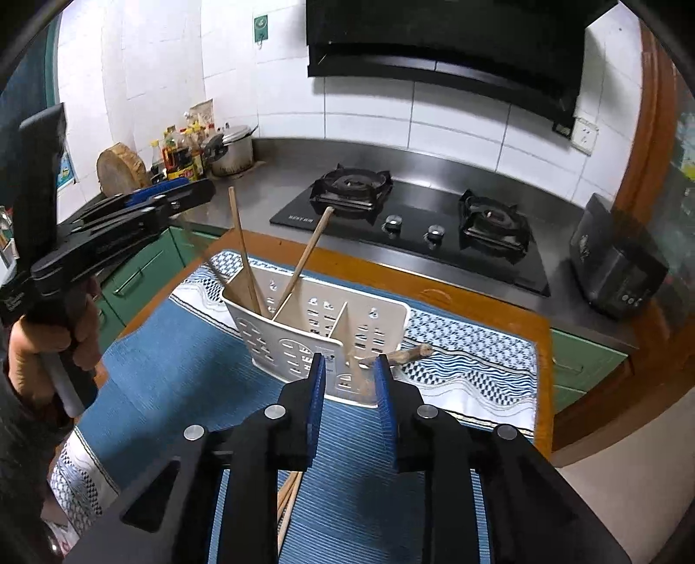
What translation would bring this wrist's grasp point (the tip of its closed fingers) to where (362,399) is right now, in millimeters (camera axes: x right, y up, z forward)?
(18, -92, 184)

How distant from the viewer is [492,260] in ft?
1.913

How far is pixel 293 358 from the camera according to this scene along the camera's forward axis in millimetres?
282

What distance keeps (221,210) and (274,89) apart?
577mm

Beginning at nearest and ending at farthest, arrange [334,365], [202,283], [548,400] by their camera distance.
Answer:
[334,365]
[548,400]
[202,283]

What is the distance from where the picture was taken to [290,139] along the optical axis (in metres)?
0.941

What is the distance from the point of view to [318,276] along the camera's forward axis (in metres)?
0.505

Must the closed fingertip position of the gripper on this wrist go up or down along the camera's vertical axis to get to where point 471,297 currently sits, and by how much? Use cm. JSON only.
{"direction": "up", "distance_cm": 3.2}

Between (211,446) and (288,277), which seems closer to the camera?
(211,446)

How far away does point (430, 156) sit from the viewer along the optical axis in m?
0.805

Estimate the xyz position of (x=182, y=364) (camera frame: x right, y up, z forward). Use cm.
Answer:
(-25.6, -10.9, 35.3)

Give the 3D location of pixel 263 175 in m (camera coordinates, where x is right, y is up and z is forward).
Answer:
(-0.326, 0.472, 0.937)

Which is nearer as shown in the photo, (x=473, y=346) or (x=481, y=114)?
(x=473, y=346)

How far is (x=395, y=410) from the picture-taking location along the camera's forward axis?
85mm

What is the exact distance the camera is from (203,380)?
339 mm

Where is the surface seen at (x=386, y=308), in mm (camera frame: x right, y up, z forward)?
(40, -13, 266)

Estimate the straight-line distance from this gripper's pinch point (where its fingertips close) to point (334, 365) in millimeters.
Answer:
139

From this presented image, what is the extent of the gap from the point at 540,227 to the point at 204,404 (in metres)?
1.041

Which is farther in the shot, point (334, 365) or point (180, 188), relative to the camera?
point (334, 365)

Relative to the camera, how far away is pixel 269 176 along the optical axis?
0.919 meters

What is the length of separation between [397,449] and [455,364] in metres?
0.330

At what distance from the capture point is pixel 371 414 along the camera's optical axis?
12.41 inches

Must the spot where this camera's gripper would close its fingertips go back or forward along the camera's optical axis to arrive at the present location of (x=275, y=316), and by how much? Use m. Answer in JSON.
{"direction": "forward", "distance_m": 0.164}

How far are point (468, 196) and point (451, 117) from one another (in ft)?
0.983

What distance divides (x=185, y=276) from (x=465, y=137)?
927 mm

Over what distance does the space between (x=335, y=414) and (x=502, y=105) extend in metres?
0.962

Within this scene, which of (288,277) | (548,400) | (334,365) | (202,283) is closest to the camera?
(334,365)
